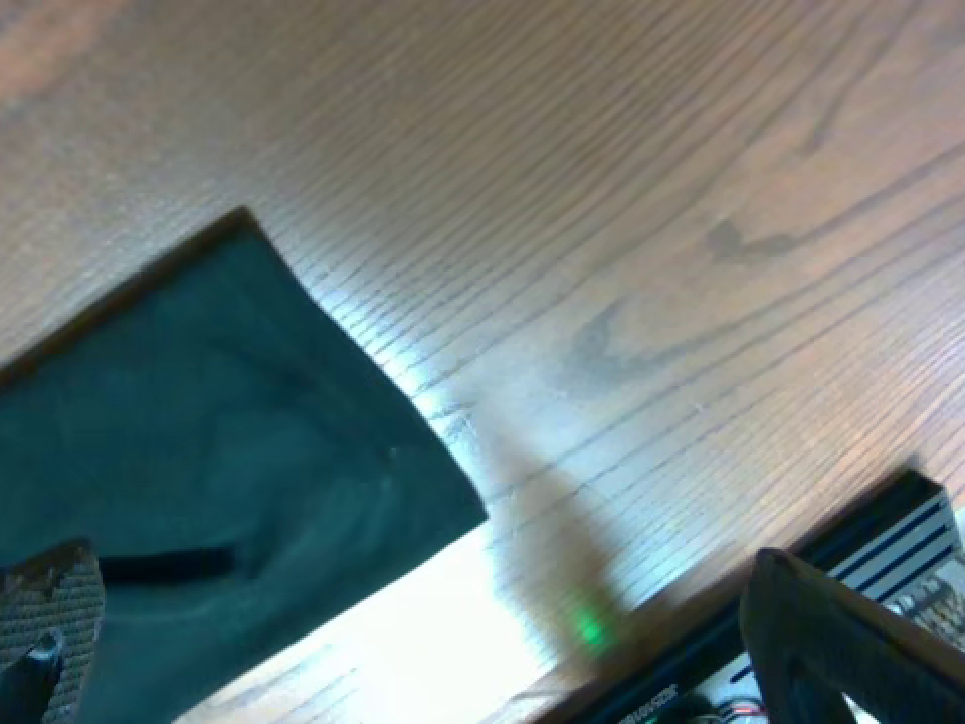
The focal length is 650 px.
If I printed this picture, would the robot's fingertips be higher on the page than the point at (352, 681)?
yes
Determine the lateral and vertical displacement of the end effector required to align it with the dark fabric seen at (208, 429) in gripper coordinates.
left by 3.2 inches / down by 2.1 inches
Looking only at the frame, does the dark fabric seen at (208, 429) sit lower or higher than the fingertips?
higher
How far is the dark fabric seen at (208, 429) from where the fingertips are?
6.7 inches
